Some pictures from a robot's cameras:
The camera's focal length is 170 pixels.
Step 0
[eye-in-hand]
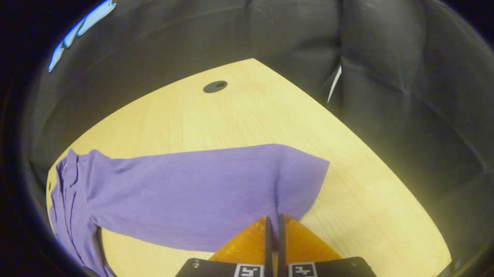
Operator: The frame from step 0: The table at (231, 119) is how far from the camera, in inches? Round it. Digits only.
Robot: 10
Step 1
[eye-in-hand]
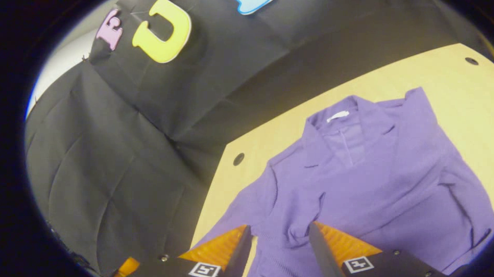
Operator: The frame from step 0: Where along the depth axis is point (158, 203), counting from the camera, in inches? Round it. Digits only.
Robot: 7
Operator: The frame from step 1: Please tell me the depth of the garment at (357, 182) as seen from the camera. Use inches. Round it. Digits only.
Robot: 8
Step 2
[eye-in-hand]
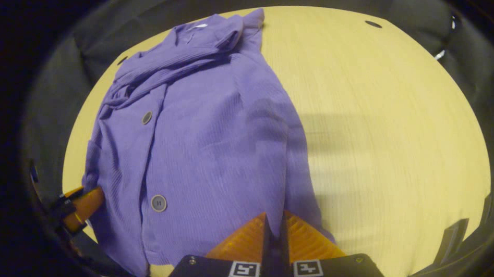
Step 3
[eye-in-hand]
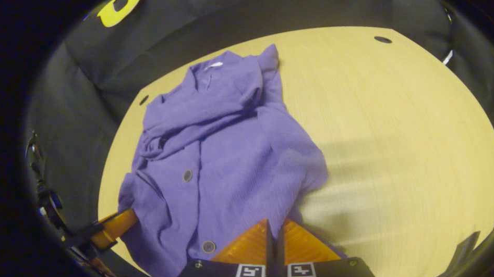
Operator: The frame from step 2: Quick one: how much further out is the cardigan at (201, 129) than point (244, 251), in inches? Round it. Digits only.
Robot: 4
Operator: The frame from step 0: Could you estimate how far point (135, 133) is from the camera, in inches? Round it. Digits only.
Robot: 12
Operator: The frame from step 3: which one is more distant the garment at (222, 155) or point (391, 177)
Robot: garment at (222, 155)
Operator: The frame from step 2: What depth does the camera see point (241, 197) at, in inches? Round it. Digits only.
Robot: 6
